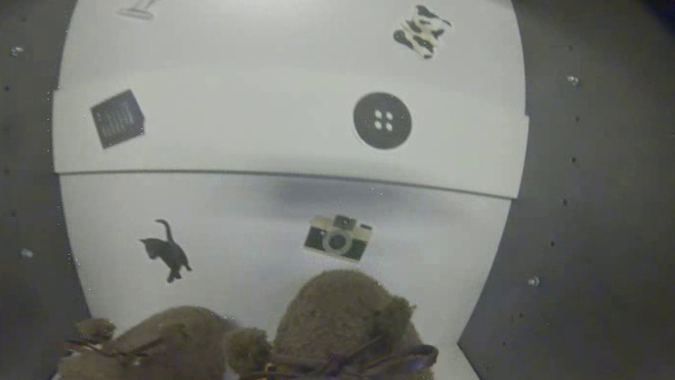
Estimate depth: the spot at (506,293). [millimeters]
199 mm.
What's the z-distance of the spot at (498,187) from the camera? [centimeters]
21.0 cm.
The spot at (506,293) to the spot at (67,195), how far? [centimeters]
33.3 cm.
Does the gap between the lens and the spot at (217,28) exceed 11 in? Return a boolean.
False
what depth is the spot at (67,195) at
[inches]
6.5 in.
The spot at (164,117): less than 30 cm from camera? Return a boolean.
True
